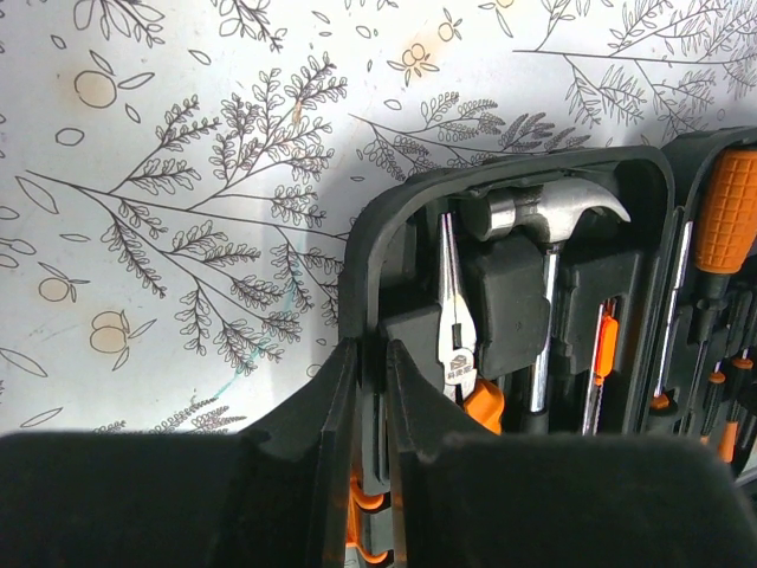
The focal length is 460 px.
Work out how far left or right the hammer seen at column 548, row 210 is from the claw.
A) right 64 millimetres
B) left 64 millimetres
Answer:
A) right 64 millimetres
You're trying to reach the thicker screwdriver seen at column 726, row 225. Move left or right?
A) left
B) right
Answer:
B) right
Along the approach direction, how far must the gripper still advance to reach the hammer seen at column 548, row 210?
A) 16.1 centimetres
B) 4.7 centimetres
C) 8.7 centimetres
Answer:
B) 4.7 centimetres
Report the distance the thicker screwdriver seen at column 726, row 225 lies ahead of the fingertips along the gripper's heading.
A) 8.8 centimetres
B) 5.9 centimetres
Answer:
A) 8.8 centimetres
